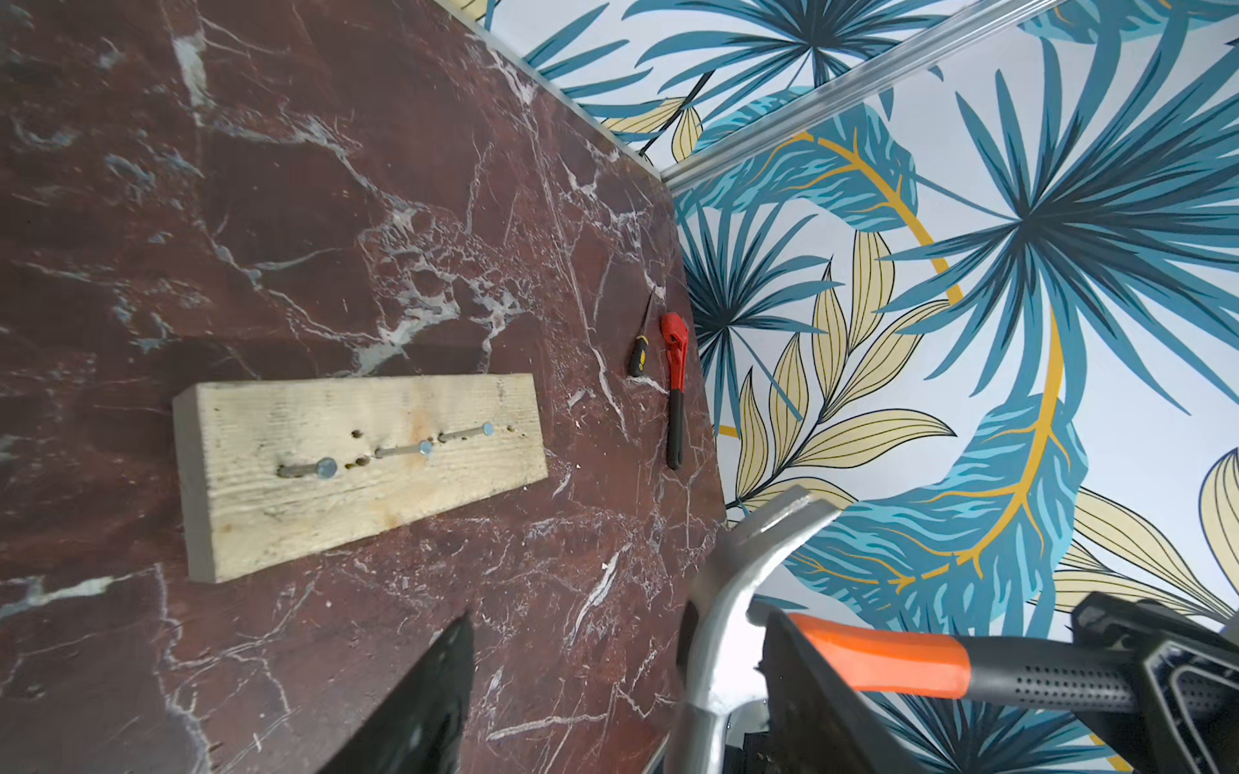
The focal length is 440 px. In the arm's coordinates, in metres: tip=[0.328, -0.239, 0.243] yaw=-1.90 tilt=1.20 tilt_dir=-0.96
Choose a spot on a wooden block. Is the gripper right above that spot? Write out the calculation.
Wooden block: at (260, 520)
Spot straight below the gripper: (228, 599)
Offset right in the image ≈ -0.009 m (as if seen from straight overhead; perspective puts the point's pixel right of the landing spot)
Offset up in the image ≈ 0.032 m
Image right, in the arm's axes = (cos(yaw), sin(yaw)) = (cos(-1.90), sin(-1.90)) = (-0.323, -0.946)
Image up, in the arm's axes = (-sin(yaw), cos(yaw)) = (0.946, -0.323)
Move = offset right × image right + offset up × image up = -0.009 × (-0.323, -0.946) + 0.032 × (0.946, -0.323) = (0.033, -0.002) m
Target = tip + move = (0.328, -0.239) + (0.033, -0.002) = (0.361, -0.241) m
Length of the move = √(0.033² + (-0.002)²) = 0.033 m
Lined up (within 0.02 m)? 0.033 ≥ 0.02, so no
